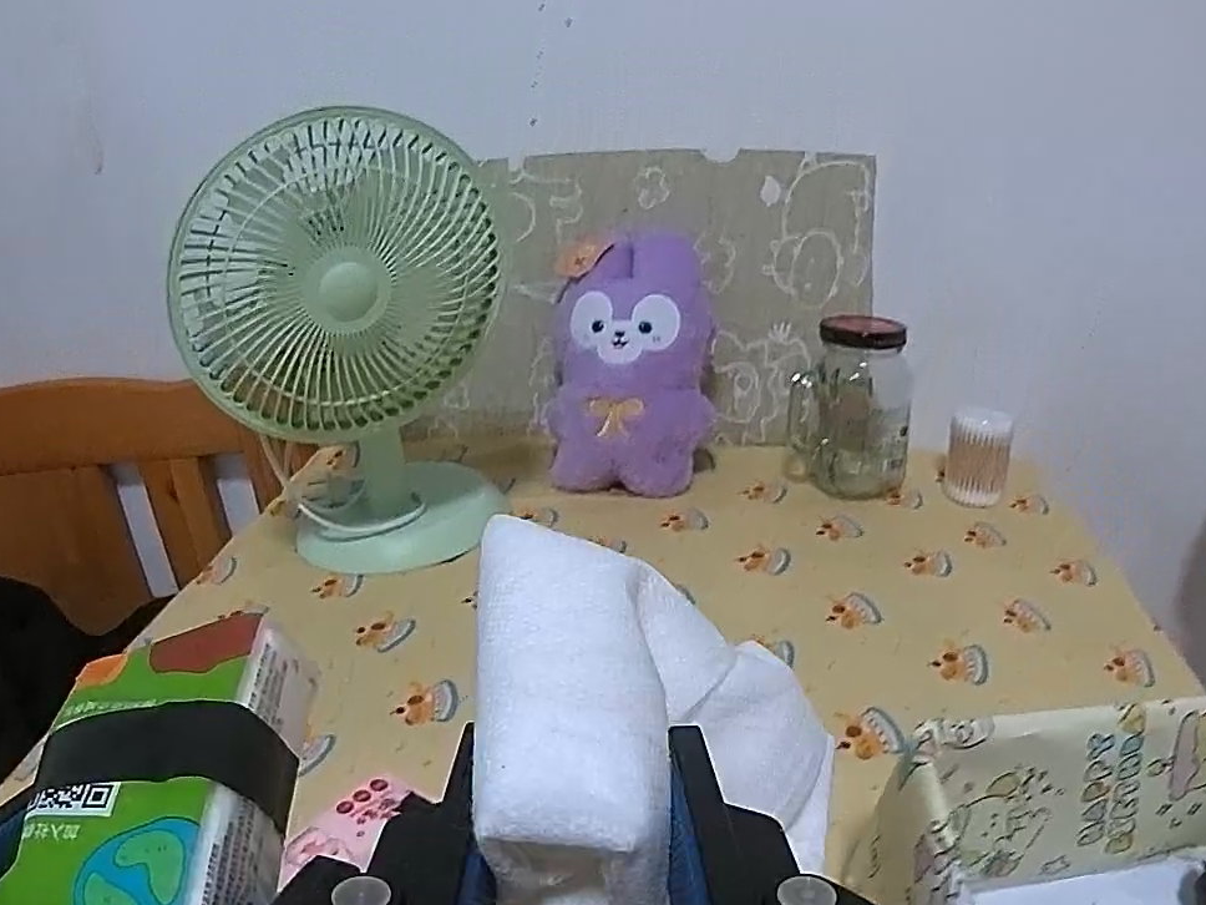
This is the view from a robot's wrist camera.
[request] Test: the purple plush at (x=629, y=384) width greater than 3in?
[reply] Yes.
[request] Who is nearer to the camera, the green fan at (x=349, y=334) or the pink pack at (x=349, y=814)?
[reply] pink pack
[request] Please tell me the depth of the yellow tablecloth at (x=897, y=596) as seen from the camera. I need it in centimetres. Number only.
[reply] 47.5
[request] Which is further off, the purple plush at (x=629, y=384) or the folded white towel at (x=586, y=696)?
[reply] purple plush
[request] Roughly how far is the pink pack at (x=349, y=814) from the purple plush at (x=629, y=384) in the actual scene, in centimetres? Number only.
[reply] 40.3
